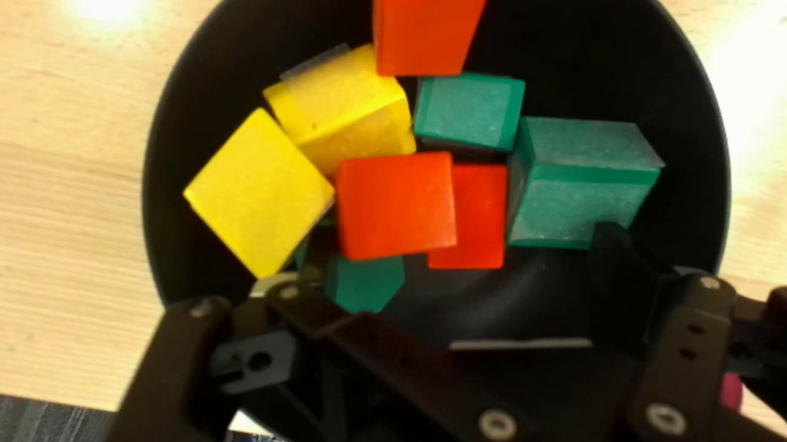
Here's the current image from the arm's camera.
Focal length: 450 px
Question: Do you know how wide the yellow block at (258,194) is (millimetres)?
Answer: I'd put it at 36 mm.

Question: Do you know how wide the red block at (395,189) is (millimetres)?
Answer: I'd put it at 40 mm.

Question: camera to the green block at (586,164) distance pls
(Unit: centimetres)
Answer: The depth is 14.8 cm.

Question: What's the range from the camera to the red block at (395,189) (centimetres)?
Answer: 15.1 cm or so.

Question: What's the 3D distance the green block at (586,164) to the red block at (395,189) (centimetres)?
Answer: Best guess: 6.3 cm.

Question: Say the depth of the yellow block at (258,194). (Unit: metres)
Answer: About 0.140 m from the camera.

